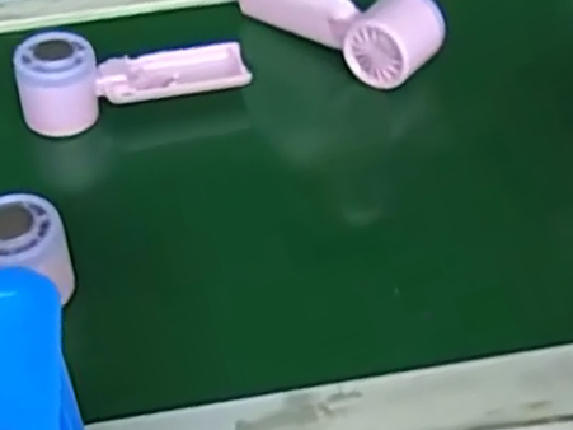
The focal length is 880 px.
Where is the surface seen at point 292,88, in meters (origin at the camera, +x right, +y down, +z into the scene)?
(0.004, -0.106, 0.749)

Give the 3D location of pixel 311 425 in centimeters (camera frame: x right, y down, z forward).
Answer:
(1.2, 10.8, 46.0)

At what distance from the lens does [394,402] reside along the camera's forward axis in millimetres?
471

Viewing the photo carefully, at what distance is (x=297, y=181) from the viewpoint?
35.52 inches

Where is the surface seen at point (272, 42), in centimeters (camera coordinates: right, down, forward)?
(-1.3, -14.0, 72.5)

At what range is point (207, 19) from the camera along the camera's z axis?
29.07 inches

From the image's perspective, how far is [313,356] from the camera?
0.939 m

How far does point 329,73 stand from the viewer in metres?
0.703

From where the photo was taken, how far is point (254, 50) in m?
0.736

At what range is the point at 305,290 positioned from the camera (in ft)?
3.061

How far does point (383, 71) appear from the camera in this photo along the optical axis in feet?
2.156

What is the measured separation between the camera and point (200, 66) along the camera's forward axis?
641 millimetres
